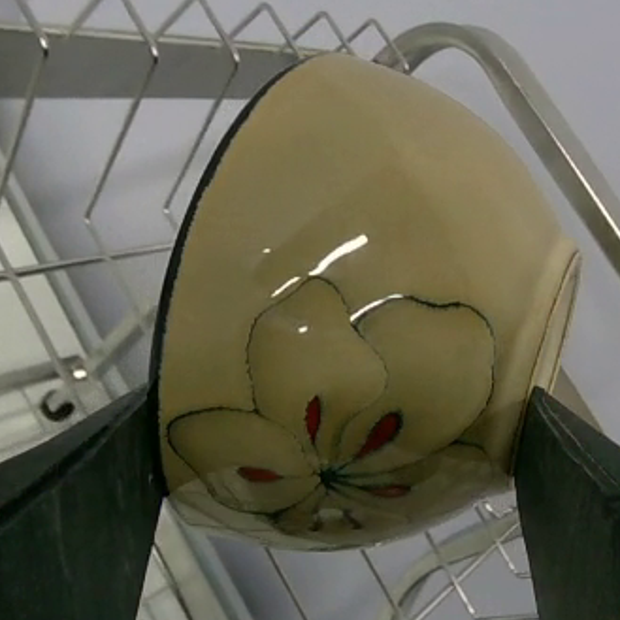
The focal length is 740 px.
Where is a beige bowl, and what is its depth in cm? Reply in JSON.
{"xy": [370, 293], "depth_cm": 12.3}
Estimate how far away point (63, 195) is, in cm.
63.0
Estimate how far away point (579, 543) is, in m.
0.101
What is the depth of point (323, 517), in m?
0.132
